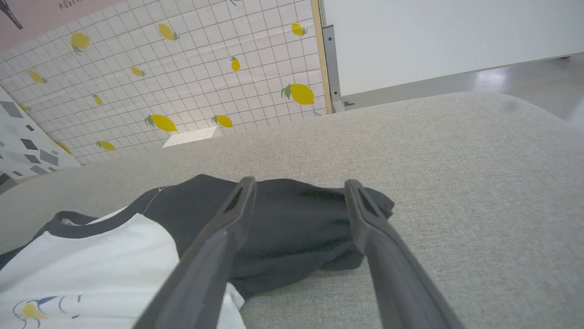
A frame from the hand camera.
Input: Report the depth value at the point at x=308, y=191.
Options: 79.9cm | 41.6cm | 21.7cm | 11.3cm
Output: 21.7cm
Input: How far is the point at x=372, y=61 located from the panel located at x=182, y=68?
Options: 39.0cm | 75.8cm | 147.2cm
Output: 75.8cm
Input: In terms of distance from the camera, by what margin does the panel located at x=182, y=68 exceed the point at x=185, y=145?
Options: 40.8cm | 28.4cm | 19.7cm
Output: 40.8cm
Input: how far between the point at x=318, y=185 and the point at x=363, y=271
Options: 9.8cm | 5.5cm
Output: 9.8cm
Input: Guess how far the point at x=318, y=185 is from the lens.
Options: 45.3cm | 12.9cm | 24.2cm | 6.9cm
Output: 24.2cm
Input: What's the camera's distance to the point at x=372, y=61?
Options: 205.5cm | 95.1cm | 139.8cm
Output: 95.1cm
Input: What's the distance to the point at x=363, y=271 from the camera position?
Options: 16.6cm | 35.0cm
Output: 16.6cm
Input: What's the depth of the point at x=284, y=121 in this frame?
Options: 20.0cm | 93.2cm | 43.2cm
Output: 93.2cm
